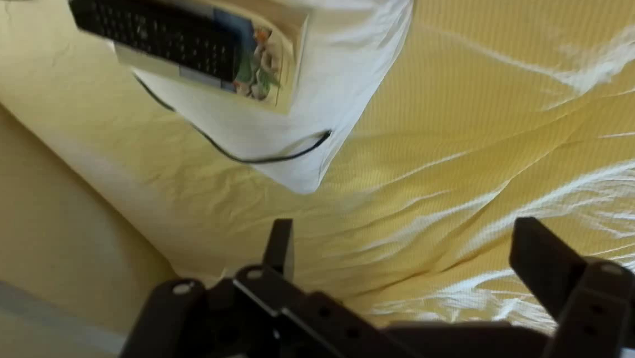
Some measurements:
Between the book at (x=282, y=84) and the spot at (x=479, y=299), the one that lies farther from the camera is the spot at (x=479, y=299).
